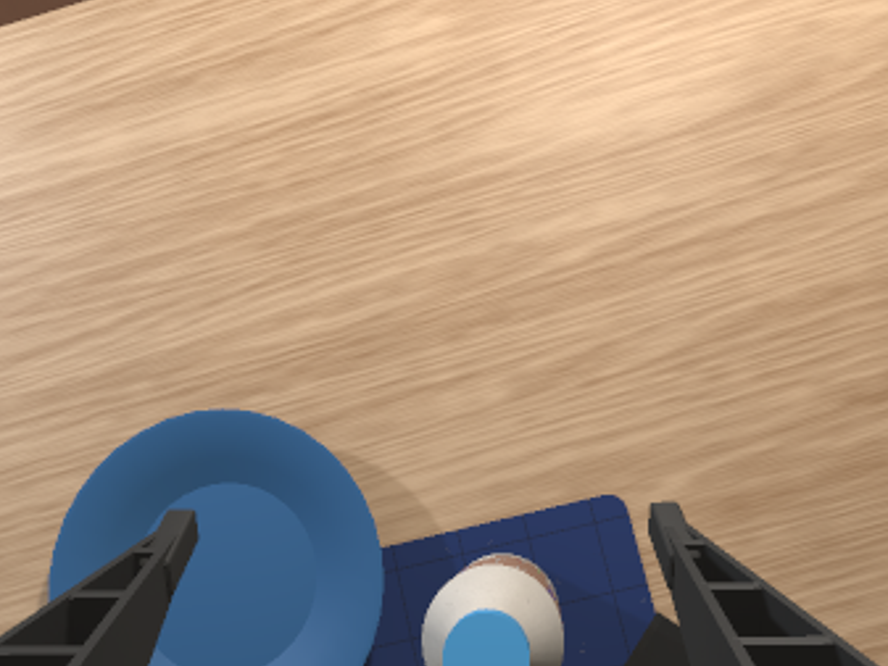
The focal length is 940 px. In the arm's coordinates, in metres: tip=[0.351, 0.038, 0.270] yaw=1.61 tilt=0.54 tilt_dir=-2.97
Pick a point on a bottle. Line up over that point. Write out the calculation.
Bottle: at (494, 638)
Where the gripper would land: (498, 510)
Offset right in the picture ≈ 0.004 m
Offset up in the picture ≈ -0.041 m
Picture right, in the arm's axes = (cos(yaw), sin(yaw)) = (cos(1.61), sin(1.61)) = (-0.039, 0.999)
Picture up, in the arm's axes = (-sin(yaw), cos(yaw)) = (-0.999, -0.039)
Move = offset right × picture right + offset up × picture up = 0.004 × (-0.039, 0.999) + (-0.041) × (-0.999, -0.039) = (0.041, 0.006) m
New position = tip + move = (0.351, 0.038) + (0.041, 0.006) = (0.392, 0.044) m
Distance to move = √(0.041² + 0.006²) = 0.041 m
Lined up before moving (within 0.02 m)? 0.041 ≥ 0.02, so no
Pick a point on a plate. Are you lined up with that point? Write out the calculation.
Plate: at (254, 564)
Where the gripper would land: (498, 510)
Offset right in the picture ≈ -0.123 m
Offset up in the picture ≈ -0.024 m
Picture right, in the arm's axes = (cos(yaw), sin(yaw)) = (cos(1.61), sin(1.61)) = (-0.039, 0.999)
Picture up, in the arm's axes = (-sin(yaw), cos(yaw)) = (-0.999, -0.039)
Move = offset right × picture right + offset up × picture up = -0.123 × (-0.039, 0.999) + (-0.024) × (-0.999, -0.039) = (0.029, -0.122) m
New position = tip + move = (0.351, 0.038) + (0.029, -0.122) = (0.380, -0.084) m
Distance to move = √(0.029² + (-0.122)²) = 0.125 m
Lined up (within 0.02 m)? 0.125 ≥ 0.02, so no
